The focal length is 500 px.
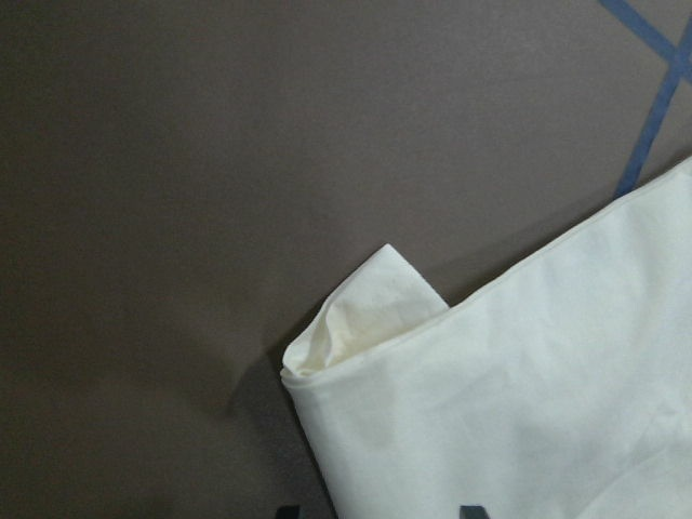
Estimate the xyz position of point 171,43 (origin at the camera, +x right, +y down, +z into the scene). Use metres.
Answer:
(-0.065, -0.081, 0.186)

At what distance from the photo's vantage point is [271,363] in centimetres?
20.5

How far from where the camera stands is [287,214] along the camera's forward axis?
0.205 meters

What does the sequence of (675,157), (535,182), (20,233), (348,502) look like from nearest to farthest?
(20,233) → (348,502) → (535,182) → (675,157)

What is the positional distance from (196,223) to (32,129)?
0.205 ft

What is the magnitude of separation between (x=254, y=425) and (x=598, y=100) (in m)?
0.227

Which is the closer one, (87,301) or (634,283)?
(87,301)

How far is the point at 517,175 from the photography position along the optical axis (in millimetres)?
241

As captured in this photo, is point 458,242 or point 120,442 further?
point 458,242

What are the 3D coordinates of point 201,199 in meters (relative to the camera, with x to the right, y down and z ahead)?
(-0.056, -0.024, 0.193)

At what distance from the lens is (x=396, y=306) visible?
21.9 centimetres

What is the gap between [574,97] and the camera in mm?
249

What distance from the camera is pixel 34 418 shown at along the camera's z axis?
0.581ft

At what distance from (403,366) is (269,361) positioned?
5.6 cm

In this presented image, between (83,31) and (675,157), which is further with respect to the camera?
(675,157)

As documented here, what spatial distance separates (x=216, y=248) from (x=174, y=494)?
0.097 meters

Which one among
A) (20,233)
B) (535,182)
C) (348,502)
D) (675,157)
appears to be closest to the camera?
(20,233)

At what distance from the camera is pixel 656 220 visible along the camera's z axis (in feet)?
0.861

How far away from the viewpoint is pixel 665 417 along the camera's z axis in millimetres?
268

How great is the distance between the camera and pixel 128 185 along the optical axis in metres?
0.184

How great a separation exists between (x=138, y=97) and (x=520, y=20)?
0.175m

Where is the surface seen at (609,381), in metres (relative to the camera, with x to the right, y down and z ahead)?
(0.133, 0.060, 0.254)

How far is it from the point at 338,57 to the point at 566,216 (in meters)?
0.135
